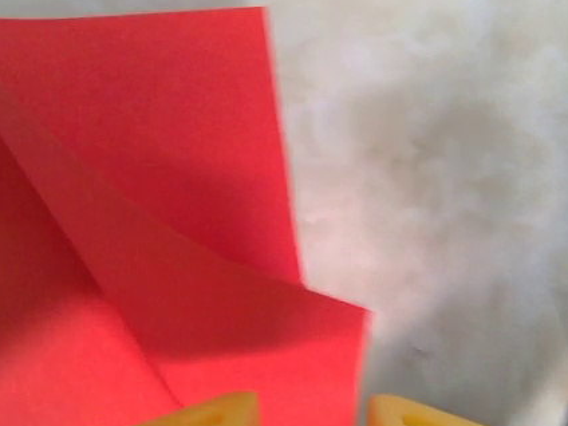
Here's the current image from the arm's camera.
If I'm looking through this camera, how far away is pixel [204, 160]? Answer in a sentence. -> The camera is separated from pixel [204, 160] by 12.7cm.
Tell me how far into the scene pixel [18, 160] sits, measured from the camera. Answer in a sentence. -> The distance between the lens and pixel [18, 160] is 10.4cm.
I wonder if pixel [31, 137] is further away from the camera than pixel [564, 28]. Return a boolean. -> False
